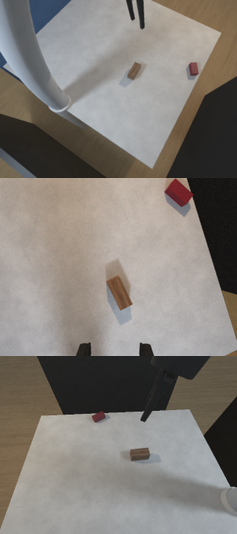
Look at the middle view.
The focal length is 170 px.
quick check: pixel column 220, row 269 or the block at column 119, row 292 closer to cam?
The block at column 119, row 292

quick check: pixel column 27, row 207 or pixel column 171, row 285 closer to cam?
Pixel column 27, row 207

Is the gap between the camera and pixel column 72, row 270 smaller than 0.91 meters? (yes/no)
Yes

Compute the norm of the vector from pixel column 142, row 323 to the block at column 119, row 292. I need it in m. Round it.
0.12 meters

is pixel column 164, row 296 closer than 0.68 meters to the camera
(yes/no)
Yes

